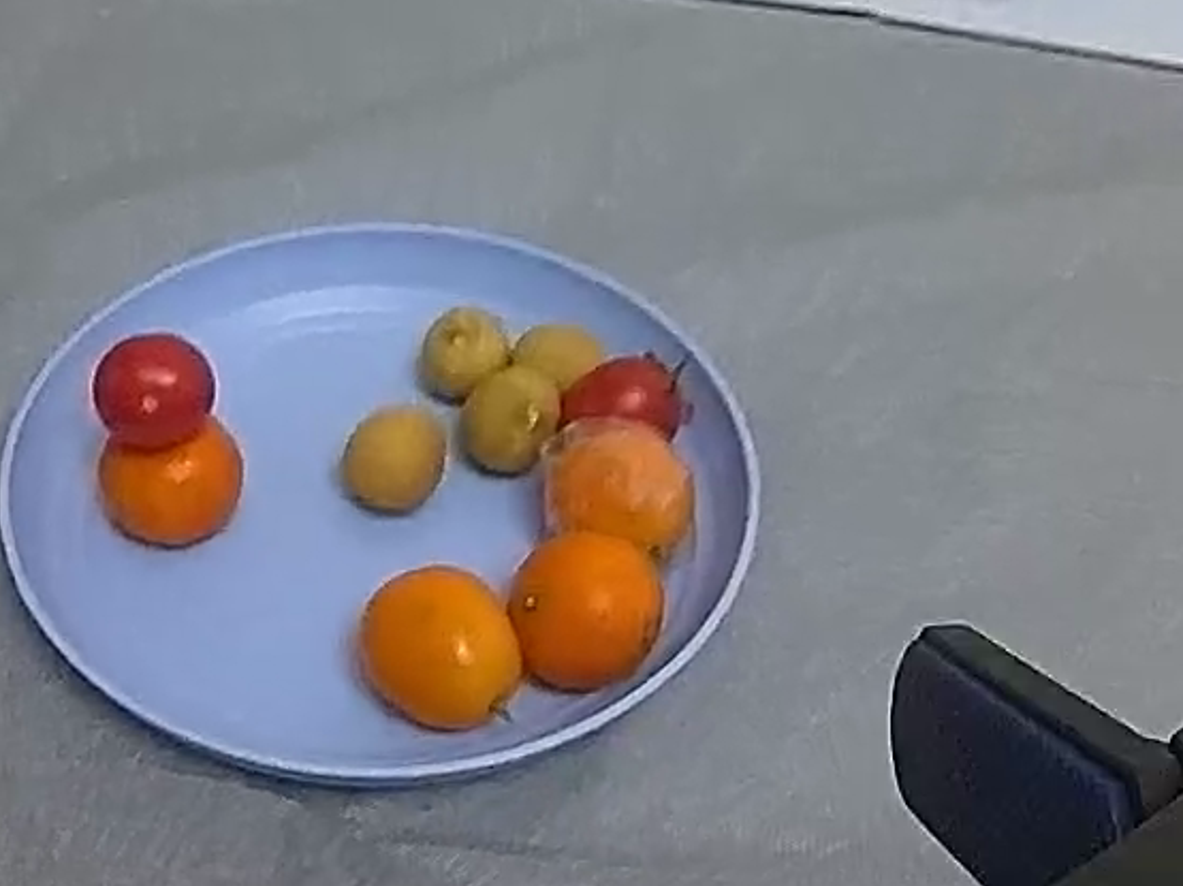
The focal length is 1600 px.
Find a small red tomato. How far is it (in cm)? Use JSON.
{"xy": [148, 387], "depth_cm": 38.9}
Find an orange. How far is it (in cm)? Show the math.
Location: (432, 637)
Opposite edges: (401, 574), (477, 725)
Size in pixels = √((477 − 401)² + (725 − 574)²) = 169 px
Physical size ≈ 4.0 cm
Depth = focal length × physical size ÷ size in pixels = 1600 × 4.0 ÷ 169 = 37.9 cm
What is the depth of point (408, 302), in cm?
47.9
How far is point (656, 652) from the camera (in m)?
0.37
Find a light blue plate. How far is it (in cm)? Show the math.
Location: (231, 647)
Opposite edges: (1, 504), (754, 504)
Size in pixels = 754 − 1 = 753 px
Physical size ≈ 19.4 cm
Depth = focal length × physical size ÷ size in pixels = 1600 × 19.4 ÷ 753 = 41.2 cm
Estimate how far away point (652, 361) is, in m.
0.43
